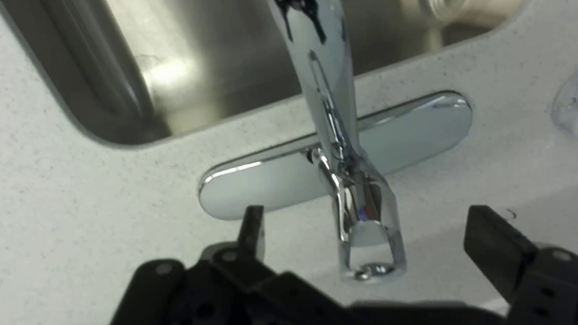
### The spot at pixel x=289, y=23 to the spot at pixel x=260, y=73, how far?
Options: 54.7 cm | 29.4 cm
29.4 cm

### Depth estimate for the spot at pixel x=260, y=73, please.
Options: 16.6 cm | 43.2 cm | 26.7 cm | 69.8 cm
43.2 cm

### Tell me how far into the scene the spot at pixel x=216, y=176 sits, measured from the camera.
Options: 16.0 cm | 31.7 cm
31.7 cm

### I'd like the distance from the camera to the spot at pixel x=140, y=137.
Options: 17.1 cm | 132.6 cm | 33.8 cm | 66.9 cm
33.8 cm

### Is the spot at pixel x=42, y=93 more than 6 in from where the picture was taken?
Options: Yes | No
Yes

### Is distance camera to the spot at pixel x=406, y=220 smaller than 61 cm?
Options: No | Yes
Yes

